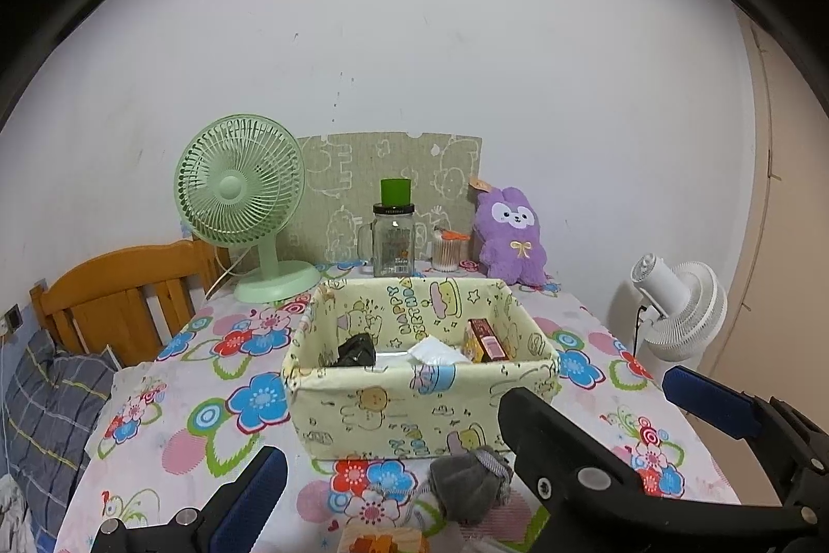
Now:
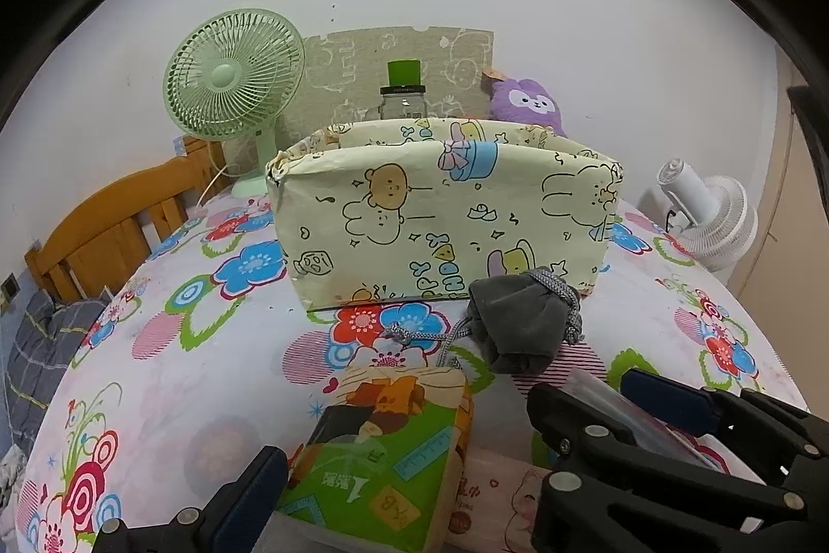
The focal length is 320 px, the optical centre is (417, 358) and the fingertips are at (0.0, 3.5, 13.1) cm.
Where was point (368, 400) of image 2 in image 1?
[363, 550]
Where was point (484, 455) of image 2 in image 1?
out of view
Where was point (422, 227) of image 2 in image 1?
[398, 420]
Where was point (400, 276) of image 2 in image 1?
[382, 447]
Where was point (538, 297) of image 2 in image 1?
[477, 476]
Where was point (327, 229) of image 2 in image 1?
[328, 420]
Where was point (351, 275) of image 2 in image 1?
[346, 447]
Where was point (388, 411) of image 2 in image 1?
out of view
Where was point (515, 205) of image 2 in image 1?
[468, 403]
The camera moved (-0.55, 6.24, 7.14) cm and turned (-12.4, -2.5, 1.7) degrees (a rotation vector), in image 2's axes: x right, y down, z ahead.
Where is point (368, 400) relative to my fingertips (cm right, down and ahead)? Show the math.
In image 1: (363, 550)
Lens distortion: too large to triangulate
Estimated depth ≈ 11.4 cm
Right of the camera = (x − centre x) × depth ÷ focal length = (368 − 417) × 11.4 ÷ 320 = -1.7 cm
Down from the camera = (y − centre y) × depth ÷ focal length = (400 − 358) × 11.4 ÷ 320 = 1.5 cm
From the fingertips = (right, down, depth) − fingertips = (-1.7, 1.5, 11.4) − (0.0, 3.5, 13.1) = (-1.7, -2.0, -1.7) cm
Would the fingertips close on that exact spot? no
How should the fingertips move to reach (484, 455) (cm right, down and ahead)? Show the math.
In image 1: out of view, so can't triangulate
Estimated depth ≈ 11.6 cm
Right of the camera ≈ 2.5 cm
Down from the camera ≈ 3.7 cm
From the fingertips = (right, down, depth) − fingertips = (2.5, 3.7, 11.6) − (0.0, 3.5, 13.1) = (2.5, 0.2, -1.5) cm
Would the fingertips close on that exact spot? maybe
